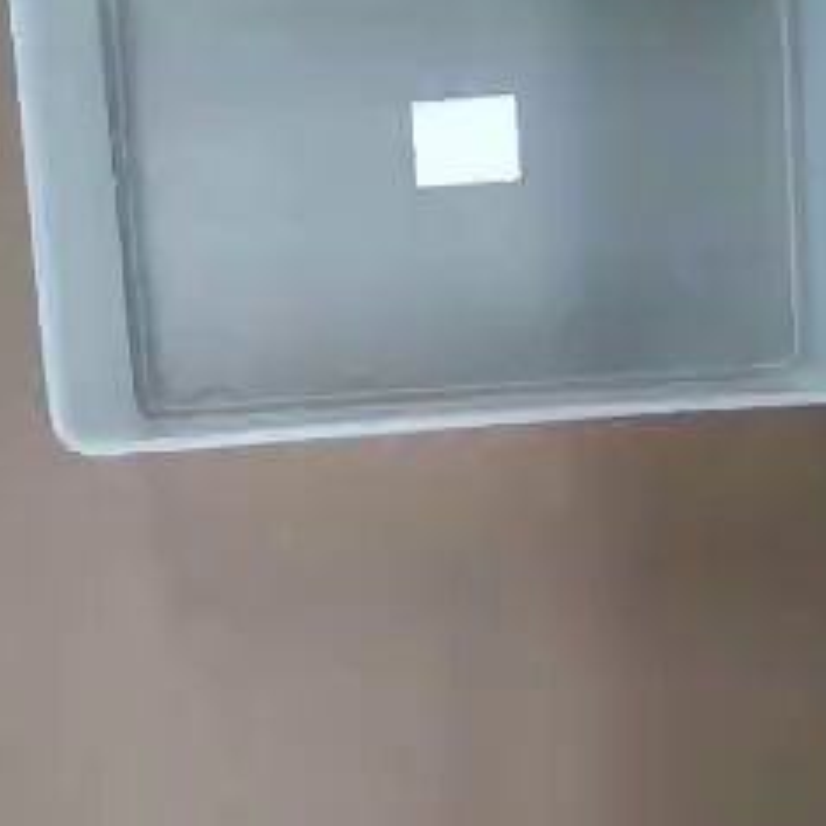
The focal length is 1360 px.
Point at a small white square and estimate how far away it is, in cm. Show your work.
Location: (470, 138)
Edges: (411, 146), (519, 137)
Size in the image = √((519 − 411)² + (146 − 137)²) = 108 px
Actual size ≈ 4.7 cm
Depth = focal length × actual size / size in the image = 1360 × 4.7 / 108 = 59.2 cm
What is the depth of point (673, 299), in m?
0.60
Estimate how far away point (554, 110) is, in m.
0.59
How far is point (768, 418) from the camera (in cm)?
60.4
